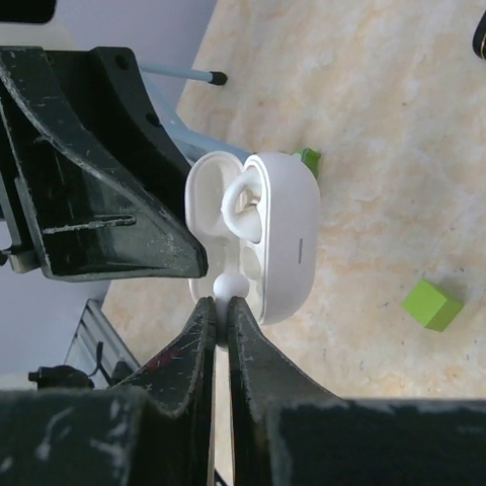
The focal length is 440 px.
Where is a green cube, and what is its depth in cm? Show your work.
Pixel: (428, 304)
Edges: (411, 291), (451, 321)
Span in pixels = √((451 − 411)² + (321 − 291)²) = 50 px
True span ≈ 3.3 cm
Distance from the camera = focal length × true span ÷ span in pixels = 440 × 3.3 ÷ 50 = 29.0 cm
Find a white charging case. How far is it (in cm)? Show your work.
Pixel: (273, 262)
Edges: (197, 237), (317, 239)
Span in pixels = √((317 − 197)² + (239 − 237)²) = 120 px
True span ≈ 4.5 cm
Distance from the camera = focal length × true span ÷ span in pixels = 440 × 4.5 ÷ 120 = 16.5 cm
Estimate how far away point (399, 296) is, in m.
0.34
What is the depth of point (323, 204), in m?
0.43
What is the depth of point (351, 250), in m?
0.39
